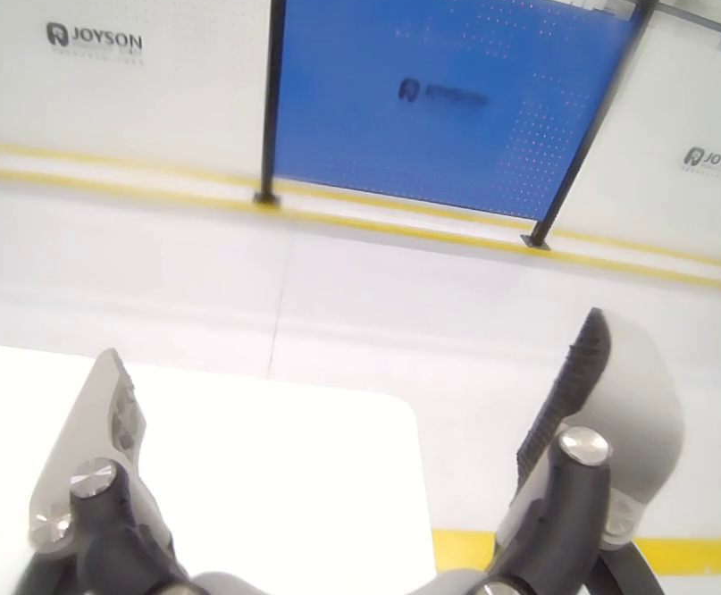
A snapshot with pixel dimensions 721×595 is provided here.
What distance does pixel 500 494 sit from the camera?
1109 millimetres

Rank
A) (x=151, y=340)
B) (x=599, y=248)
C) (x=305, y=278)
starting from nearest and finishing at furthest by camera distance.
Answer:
(x=151, y=340), (x=305, y=278), (x=599, y=248)

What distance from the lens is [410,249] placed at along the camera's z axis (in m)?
1.98

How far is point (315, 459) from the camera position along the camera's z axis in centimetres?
40.4

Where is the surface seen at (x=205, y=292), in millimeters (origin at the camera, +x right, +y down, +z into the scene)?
(-559, -14, 1528)

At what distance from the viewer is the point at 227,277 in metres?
1.61

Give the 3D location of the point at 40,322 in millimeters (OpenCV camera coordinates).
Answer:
(-1012, 77, 1304)

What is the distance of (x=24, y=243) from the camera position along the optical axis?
157.4cm

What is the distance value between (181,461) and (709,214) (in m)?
2.90

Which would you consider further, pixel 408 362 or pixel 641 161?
pixel 641 161

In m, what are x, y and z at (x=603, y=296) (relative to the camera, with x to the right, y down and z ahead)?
(1.115, -0.003, 1.985)

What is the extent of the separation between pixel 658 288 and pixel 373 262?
4.839ft

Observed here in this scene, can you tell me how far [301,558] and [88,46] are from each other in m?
2.20

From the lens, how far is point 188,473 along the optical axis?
0.37 metres

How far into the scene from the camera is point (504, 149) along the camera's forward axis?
2081 mm

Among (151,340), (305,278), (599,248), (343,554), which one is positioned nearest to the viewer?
(343,554)

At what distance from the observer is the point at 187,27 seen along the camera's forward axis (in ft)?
5.76

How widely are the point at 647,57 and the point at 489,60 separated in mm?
698

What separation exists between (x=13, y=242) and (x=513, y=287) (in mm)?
2014

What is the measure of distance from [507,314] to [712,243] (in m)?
1.64

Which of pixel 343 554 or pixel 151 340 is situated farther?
pixel 151 340

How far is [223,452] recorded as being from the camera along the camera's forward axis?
0.39 metres

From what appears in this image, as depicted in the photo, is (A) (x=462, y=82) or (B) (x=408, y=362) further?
(A) (x=462, y=82)
